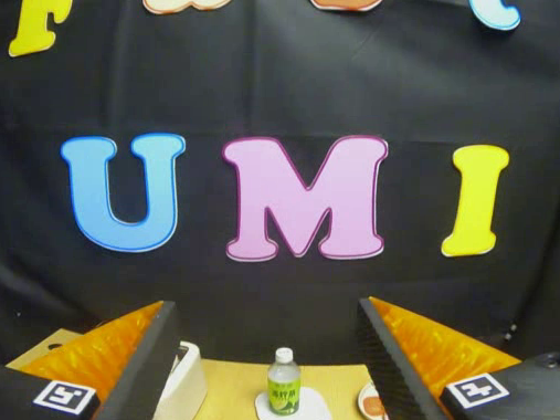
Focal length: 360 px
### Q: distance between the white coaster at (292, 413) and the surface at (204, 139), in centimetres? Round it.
67 centimetres

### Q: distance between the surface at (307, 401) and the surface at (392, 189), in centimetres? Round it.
54 centimetres

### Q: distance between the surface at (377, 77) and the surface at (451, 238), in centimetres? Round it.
43 centimetres

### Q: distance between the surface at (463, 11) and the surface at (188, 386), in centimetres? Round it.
106 centimetres

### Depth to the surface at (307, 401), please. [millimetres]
655 millimetres

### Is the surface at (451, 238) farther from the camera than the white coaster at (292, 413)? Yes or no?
Yes

